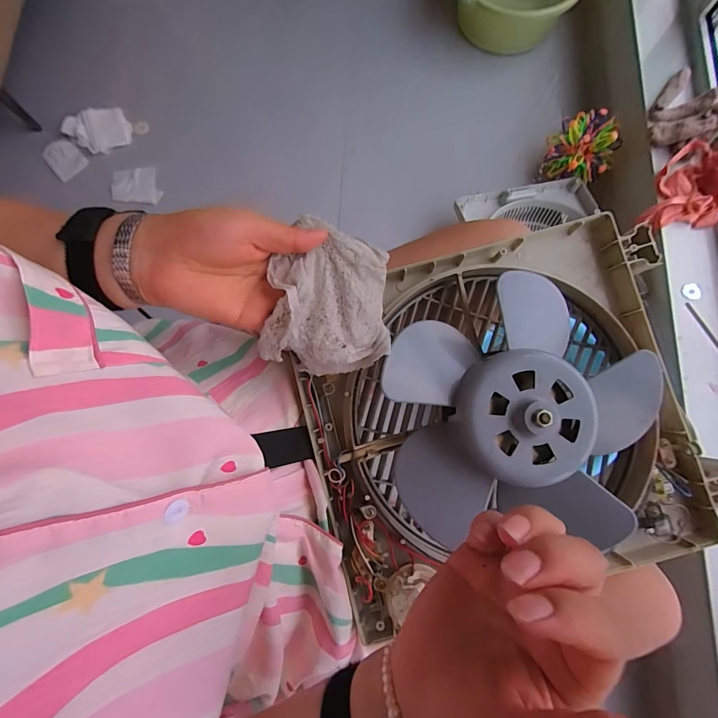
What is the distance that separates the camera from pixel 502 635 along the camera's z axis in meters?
0.18

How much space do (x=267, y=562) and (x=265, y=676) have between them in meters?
0.10

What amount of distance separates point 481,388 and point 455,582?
137 millimetres

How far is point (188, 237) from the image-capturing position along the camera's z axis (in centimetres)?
24.1

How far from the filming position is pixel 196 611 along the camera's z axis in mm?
208

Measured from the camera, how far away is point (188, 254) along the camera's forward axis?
245 mm

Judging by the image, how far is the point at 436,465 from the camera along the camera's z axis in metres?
0.32

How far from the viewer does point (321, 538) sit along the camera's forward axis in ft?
1.03

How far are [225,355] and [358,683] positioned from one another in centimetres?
27.6

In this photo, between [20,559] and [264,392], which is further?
[264,392]

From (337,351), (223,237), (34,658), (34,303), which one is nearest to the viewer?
(34,658)

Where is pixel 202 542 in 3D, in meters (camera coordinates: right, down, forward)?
(-0.094, 0.110, 0.223)

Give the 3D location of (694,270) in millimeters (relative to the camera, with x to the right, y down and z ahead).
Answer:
(690, -182, 763)

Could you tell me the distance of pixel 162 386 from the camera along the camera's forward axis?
0.793ft

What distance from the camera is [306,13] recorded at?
1.30 m

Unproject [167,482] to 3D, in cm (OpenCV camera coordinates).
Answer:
(-11.5, 7.4, 22.3)

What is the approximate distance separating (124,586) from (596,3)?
176.4 centimetres

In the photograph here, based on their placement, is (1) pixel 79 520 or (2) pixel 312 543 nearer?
(1) pixel 79 520

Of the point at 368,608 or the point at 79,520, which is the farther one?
the point at 368,608

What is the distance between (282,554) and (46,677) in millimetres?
156

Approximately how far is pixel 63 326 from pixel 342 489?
246mm

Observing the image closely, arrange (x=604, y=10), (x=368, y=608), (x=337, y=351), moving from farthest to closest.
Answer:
(x=604, y=10), (x=368, y=608), (x=337, y=351)

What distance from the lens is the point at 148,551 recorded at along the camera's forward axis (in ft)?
0.65
